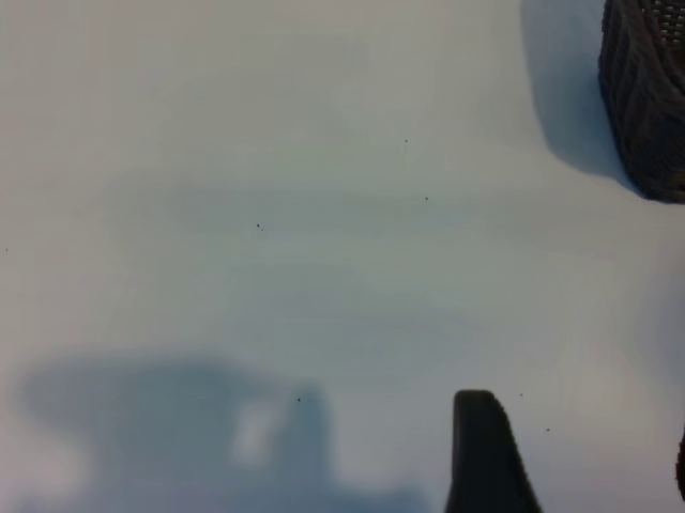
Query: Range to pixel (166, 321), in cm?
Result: 26.6
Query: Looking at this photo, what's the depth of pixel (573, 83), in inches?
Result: 14.6
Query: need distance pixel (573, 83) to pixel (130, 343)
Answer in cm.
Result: 31.5
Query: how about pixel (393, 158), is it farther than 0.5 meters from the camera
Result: No.
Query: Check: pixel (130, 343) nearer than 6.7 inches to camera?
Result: No.
